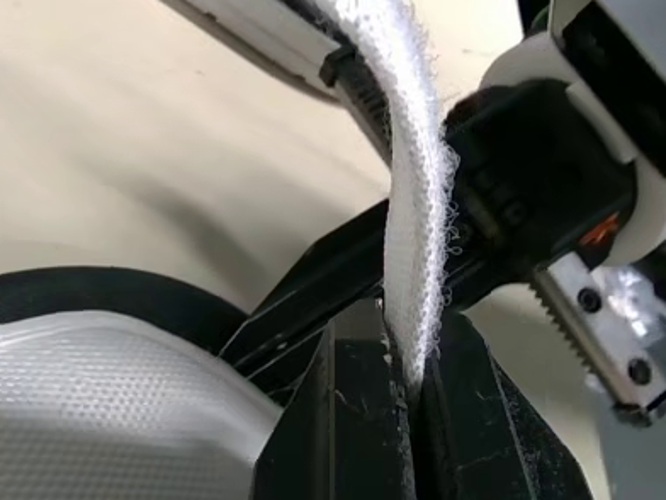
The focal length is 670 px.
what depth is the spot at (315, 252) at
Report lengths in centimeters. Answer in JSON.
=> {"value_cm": 15}
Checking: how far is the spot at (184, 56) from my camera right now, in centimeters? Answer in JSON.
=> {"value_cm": 26}
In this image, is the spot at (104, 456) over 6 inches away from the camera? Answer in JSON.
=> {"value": false}
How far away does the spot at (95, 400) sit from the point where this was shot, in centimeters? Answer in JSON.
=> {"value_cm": 10}
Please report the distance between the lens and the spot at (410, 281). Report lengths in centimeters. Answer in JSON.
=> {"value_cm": 7}
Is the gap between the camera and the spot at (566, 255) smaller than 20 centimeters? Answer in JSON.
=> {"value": true}
